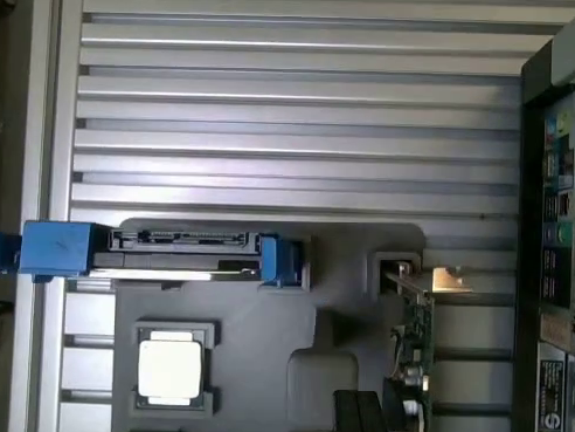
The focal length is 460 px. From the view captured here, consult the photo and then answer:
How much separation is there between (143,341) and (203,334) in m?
0.04

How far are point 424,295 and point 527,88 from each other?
0.17m

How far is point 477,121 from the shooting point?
0.33 m

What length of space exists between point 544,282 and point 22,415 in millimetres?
377

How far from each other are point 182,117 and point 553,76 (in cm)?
24.9

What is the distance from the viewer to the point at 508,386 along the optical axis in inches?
12.34

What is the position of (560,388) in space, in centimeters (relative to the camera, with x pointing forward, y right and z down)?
(29.1, 18.3, 11.5)

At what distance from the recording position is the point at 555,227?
0.28 meters

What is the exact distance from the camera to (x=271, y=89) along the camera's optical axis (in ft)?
1.12

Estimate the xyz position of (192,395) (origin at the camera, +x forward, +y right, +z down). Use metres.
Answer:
(0.310, -0.064, 0.120)

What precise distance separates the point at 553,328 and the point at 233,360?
8.40 inches

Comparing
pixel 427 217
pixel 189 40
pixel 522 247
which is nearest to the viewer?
pixel 522 247

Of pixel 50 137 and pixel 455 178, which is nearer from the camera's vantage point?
pixel 455 178

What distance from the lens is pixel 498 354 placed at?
0.32 metres

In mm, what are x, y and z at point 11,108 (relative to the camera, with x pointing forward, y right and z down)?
(1226, -706, -275)

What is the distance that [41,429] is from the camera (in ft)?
1.11

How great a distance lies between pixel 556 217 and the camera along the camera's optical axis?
0.922 ft

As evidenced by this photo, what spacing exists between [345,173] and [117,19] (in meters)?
0.21

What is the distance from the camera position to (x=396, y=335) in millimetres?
277

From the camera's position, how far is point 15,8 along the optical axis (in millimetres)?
1241

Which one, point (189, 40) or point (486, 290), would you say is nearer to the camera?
point (486, 290)

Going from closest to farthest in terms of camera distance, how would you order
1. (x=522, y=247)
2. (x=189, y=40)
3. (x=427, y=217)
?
(x=522, y=247) → (x=427, y=217) → (x=189, y=40)
